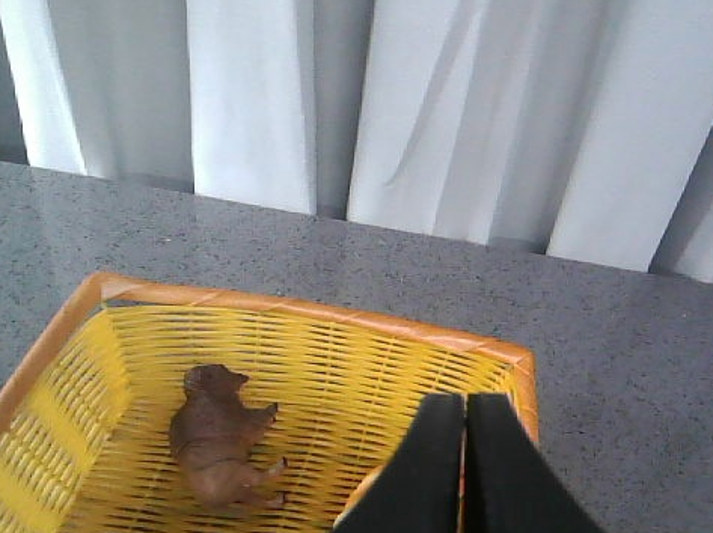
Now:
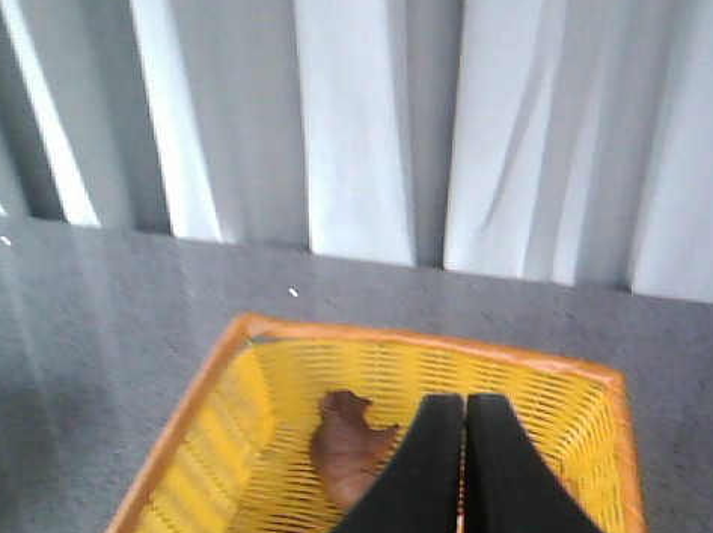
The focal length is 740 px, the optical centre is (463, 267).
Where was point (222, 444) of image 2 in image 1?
[62, 427]
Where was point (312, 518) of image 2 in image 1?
[167, 512]
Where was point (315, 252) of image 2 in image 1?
[198, 193]
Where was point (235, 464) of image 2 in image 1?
[76, 448]
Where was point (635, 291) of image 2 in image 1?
[551, 254]
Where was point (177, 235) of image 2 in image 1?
[31, 164]
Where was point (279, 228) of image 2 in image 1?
[157, 162]
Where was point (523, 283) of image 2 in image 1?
[433, 240]
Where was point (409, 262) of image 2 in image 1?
[307, 211]
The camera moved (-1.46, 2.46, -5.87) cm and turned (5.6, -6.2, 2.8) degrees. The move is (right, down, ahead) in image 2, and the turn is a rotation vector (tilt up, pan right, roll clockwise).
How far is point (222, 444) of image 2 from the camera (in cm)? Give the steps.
Same point in image 1: (62, 427)
Lens distortion: small
Corrected for the turn = (62, 427) rotated by (-5.6, 6.2, -2.8) degrees = (161, 512)
Shift in y = 512 − 444 = 68 px
Pixels from centre = 512 − 267 = 245 px
Depth = (focal length × move down − pixels from centre × move ahead) ÷ shift = (740 × 2.46 − 245 × (-5.87)) ÷ 68 = (1820.4 − (-1438.15)) ÷ 68 = 3258.55 ÷ 68 = 47.9 cm
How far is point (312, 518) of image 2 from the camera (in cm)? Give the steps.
Same point in image 1: (167, 512)
Lens distortion: small
Corrected for the turn = (167, 512) rotated by (-5.6, 6.2, -2.8) degrees = (261, 597)
Shift in y = 597 − 518 = 79 px
Pixels from centre = 597 − 267 = 330 px
Depth = (focal length × move down − pixels from centre × move ahead) ÷ shift = (740 × 2.46 − 330 × (-5.87)) ÷ 79 = (1820.4 − (-1937.1)) ÷ 79 = 3757.5 ÷ 79 = 47.6 cm
